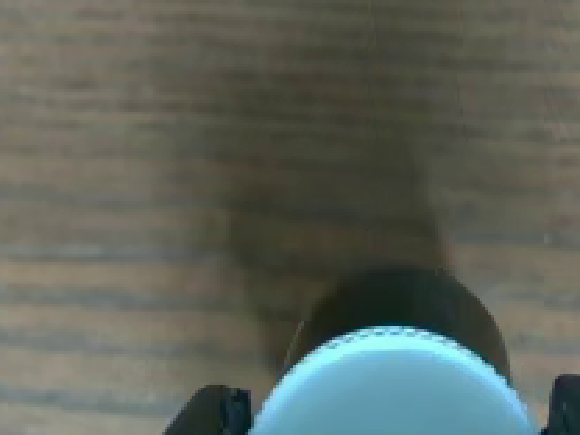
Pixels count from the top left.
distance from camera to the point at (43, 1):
21 centimeters
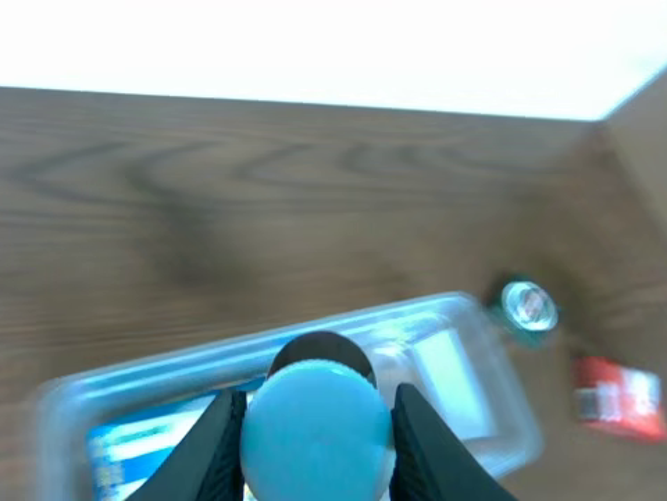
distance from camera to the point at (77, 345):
33 centimeters
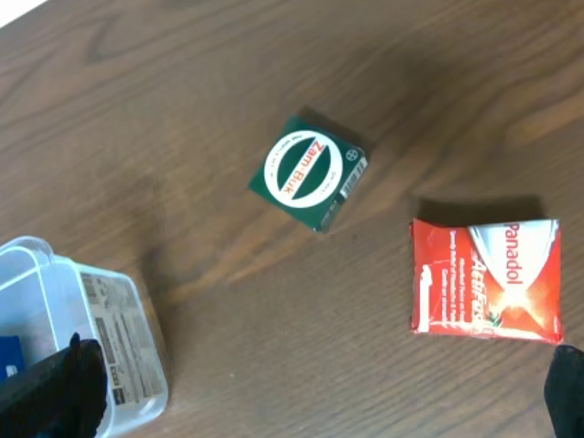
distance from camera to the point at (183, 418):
32 centimeters
